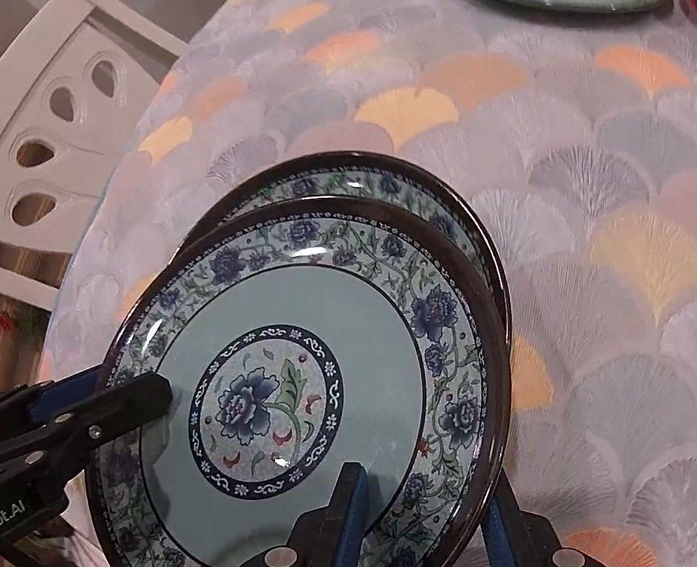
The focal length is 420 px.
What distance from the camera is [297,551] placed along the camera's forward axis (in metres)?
0.07

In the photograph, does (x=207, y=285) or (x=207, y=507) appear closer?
(x=207, y=507)

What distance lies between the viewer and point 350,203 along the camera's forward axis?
0.16 m

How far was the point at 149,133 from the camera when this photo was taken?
314 millimetres

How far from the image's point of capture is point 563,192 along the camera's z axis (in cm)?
16.8

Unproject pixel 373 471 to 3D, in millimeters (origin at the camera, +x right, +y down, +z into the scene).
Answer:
(7, 58, 121)

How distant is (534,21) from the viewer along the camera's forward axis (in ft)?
0.72

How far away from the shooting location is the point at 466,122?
7.92 inches

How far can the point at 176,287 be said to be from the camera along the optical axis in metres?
0.19

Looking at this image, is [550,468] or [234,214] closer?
[550,468]

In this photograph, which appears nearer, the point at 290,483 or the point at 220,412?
the point at 290,483

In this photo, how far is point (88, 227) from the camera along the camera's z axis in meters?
0.30

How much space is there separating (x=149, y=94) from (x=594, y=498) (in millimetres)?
579

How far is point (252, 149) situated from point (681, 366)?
0.25 meters

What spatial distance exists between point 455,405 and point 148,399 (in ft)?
0.39

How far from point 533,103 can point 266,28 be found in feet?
0.81

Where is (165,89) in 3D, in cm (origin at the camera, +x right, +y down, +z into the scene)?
(-17.2, -18.5, 33.6)

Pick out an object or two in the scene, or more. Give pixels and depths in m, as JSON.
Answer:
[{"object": "blue floral plate", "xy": [303, 366], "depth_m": 0.150}, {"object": "fan-patterned cloth", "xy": [686, 311], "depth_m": 0.129}]
